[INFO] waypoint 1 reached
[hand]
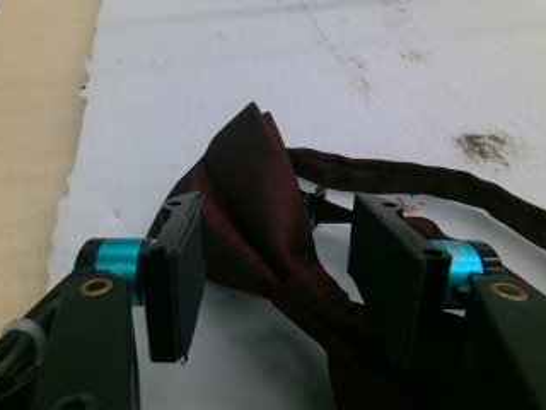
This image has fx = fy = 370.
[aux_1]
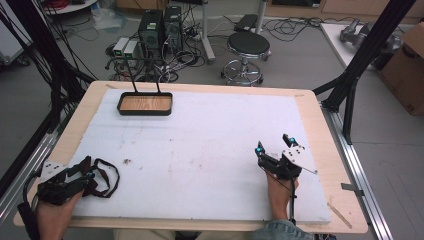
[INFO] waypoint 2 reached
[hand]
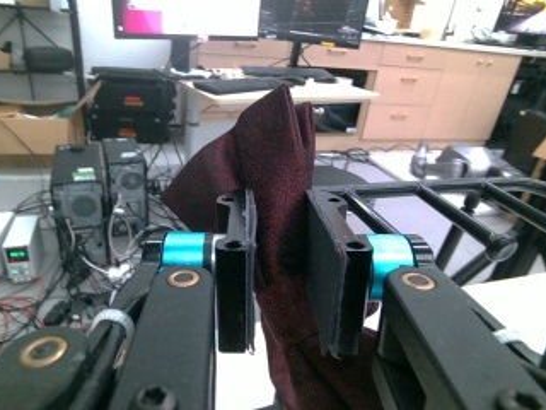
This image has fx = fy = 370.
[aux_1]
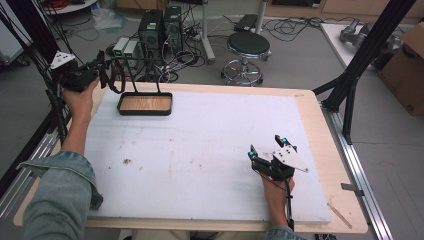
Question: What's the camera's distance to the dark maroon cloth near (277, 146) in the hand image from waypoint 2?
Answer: Estimated at 11.2cm.

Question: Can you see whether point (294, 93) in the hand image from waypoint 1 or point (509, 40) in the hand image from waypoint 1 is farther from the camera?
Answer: It's point (509, 40) in the hand image from waypoint 1.

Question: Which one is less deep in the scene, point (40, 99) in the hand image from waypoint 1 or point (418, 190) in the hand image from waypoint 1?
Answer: Point (418, 190) in the hand image from waypoint 1.

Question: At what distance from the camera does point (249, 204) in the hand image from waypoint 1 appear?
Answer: Looks like 10.8cm.

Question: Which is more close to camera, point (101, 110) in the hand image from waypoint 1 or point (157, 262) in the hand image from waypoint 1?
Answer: Point (157, 262) in the hand image from waypoint 1 is in front.

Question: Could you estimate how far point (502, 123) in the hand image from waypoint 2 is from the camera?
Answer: Roughly 344.9cm from the viewpoint.

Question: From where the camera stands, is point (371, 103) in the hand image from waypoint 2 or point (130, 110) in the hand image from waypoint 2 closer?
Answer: That would be point (130, 110) in the hand image from waypoint 2.

